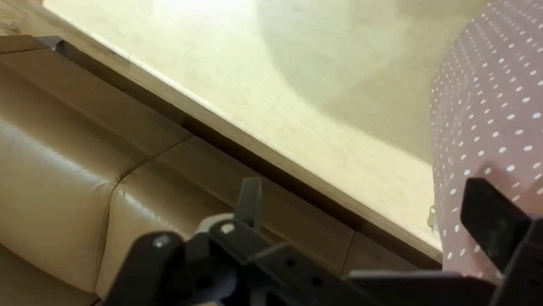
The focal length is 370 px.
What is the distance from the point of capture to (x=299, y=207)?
1.165 metres

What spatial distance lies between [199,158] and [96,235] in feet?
1.131

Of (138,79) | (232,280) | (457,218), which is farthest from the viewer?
(138,79)

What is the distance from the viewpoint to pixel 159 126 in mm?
1181

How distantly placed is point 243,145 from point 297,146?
528 mm

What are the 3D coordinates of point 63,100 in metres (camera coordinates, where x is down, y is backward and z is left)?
(-0.148, -1.090, 0.584)

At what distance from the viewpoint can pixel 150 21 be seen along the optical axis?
71.3 cm

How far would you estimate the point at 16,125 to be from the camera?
0.986 metres

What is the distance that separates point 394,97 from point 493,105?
33.2 centimetres

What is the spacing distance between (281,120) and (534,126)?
1.625 feet

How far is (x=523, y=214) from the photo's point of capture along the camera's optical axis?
122mm

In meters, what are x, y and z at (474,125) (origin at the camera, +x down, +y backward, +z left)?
(-0.021, -0.271, -0.152)

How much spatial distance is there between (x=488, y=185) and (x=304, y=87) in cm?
51.9

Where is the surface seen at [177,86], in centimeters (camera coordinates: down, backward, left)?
(-13.0, -74.3, 18.4)

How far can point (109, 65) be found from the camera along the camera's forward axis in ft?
4.528

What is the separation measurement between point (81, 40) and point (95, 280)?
2.795 feet

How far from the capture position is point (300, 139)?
68.5 centimetres

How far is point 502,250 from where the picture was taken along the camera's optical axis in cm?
12.7

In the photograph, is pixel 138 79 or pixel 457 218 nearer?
pixel 457 218

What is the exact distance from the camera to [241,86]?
0.690m

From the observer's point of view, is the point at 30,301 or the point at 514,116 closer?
the point at 514,116

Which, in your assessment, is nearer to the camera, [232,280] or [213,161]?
[232,280]

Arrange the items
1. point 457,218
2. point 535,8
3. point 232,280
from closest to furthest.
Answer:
point 232,280, point 457,218, point 535,8
